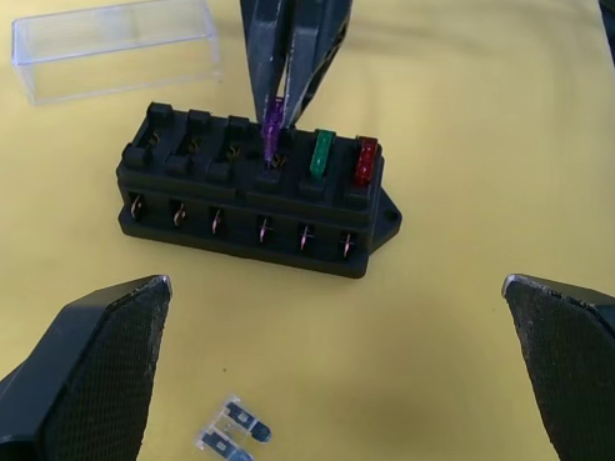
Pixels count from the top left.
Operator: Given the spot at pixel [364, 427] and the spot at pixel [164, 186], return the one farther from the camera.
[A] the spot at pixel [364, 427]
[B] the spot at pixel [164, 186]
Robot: [B] the spot at pixel [164, 186]
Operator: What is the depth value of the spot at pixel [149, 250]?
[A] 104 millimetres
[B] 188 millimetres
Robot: [B] 188 millimetres
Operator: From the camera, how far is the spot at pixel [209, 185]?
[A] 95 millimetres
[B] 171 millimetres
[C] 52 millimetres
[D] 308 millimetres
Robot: [B] 171 millimetres
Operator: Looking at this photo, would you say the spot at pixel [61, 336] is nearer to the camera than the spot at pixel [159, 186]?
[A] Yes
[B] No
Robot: [A] Yes
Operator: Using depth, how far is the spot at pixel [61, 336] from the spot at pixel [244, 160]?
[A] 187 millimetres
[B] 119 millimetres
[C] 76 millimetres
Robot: [B] 119 millimetres
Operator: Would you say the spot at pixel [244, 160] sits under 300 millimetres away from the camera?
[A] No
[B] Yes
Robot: [B] Yes
